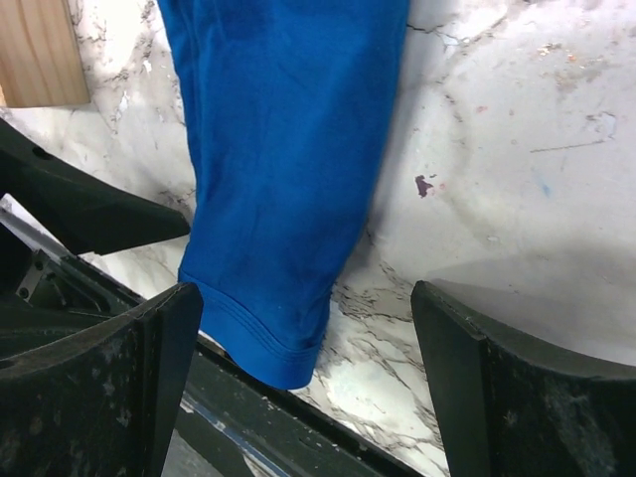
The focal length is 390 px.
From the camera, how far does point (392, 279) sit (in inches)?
6.25

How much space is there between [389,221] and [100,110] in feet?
0.735

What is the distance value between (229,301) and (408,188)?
100 millimetres

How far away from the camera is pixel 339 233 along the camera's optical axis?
0.475 ft

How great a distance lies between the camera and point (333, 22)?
0.116m

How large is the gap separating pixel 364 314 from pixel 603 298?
9.0 centimetres

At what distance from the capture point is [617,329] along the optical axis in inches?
4.47

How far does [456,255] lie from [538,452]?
79 mm

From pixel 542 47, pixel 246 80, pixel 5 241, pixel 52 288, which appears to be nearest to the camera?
pixel 542 47

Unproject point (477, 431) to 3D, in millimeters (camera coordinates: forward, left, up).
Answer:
(89, -36, -44)

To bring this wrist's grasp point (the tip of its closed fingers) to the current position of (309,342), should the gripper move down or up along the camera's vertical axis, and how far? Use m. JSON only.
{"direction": "down", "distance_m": 0.026}

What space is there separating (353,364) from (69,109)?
28.1cm

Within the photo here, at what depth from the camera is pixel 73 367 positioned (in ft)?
0.244

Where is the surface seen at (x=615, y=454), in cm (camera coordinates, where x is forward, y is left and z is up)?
(5.1, -3.9, -2.8)

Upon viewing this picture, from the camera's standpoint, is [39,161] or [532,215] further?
[39,161]

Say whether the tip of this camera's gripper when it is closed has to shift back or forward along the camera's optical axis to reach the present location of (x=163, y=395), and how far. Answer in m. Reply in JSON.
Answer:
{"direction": "back", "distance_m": 0.034}

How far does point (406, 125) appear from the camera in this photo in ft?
0.437

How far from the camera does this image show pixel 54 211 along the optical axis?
0.206 m

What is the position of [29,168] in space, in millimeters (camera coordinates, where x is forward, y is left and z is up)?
(189, 143, 36)

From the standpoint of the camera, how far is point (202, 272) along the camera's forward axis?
18.8 cm

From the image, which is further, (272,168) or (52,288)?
(52,288)

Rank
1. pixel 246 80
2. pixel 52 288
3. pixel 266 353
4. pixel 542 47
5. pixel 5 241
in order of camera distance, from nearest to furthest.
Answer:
pixel 542 47 < pixel 246 80 < pixel 266 353 < pixel 5 241 < pixel 52 288

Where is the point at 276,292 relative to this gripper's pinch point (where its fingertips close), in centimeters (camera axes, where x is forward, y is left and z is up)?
(1.9, 1.3, -0.3)

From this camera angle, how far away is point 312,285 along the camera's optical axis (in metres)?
0.159

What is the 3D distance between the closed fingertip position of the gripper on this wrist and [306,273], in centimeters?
1.0

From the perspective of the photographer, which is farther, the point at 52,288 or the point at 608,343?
the point at 52,288

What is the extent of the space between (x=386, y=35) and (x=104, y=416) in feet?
0.402
